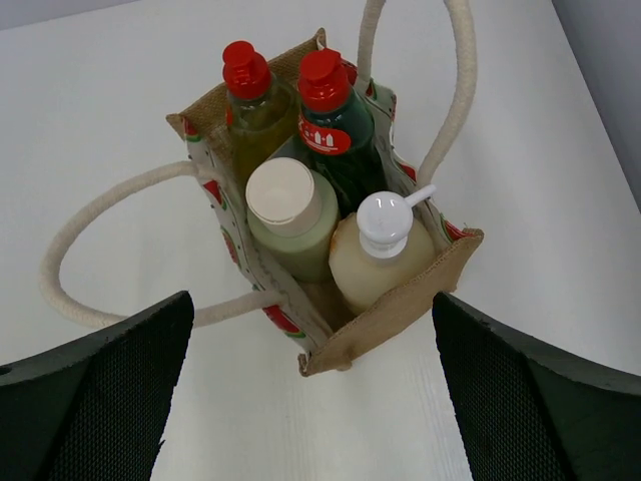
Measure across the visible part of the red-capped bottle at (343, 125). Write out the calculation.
Actual size ≈ 4.6 cm
Opposite edges: (307, 144), (370, 113)
Size in pixels = √((370 - 307)² + (144 - 113)²) = 70 px
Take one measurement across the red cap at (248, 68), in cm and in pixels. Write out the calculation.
Actual size ≈ 2.8 cm
Opposite edges: (225, 78), (265, 61)
Size in pixels = √((265 - 225)² + (78 - 61)²) = 43 px
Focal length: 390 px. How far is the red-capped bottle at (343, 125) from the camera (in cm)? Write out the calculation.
Depth = focal length · actual size / size in pixels = 390 · 4.6 / 70 = 25.6 cm
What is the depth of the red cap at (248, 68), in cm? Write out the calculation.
Depth = focal length · actual size / size in pixels = 390 · 2.8 / 43 = 25.4 cm
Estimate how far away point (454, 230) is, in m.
0.243
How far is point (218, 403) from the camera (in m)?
0.375
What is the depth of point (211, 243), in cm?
42.7
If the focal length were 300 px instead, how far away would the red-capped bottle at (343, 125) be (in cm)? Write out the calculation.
Depth = focal length · actual size / size in pixels = 300 · 4.6 / 70 = 19.7 cm
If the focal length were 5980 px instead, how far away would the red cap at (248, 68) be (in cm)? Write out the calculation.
Depth = focal length · actual size / size in pixels = 5980 · 2.8 / 43 = 389.4 cm
